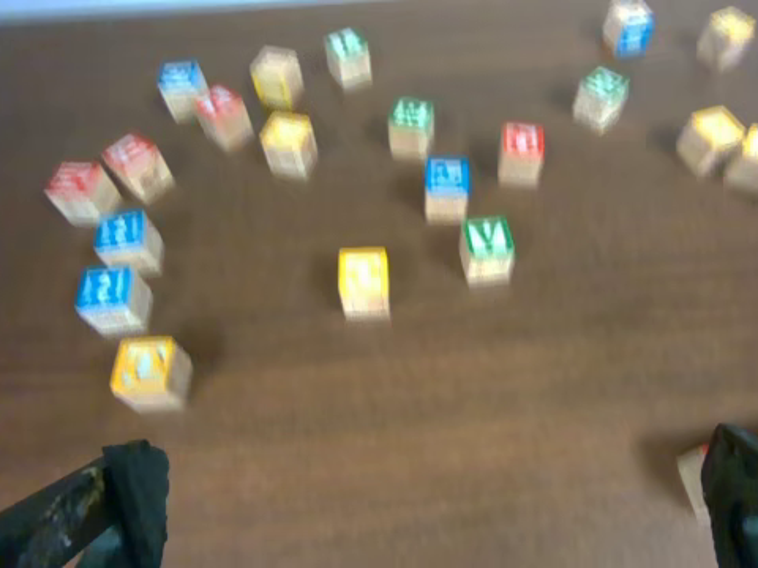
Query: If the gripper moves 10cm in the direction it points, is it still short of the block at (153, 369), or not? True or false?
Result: true
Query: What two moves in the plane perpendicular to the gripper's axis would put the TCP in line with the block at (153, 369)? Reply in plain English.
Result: In the end effector's frame, pointing the fingers straight at the block at (153, 369) calls for a shift of 15.0cm to the left and 9.9cm down.
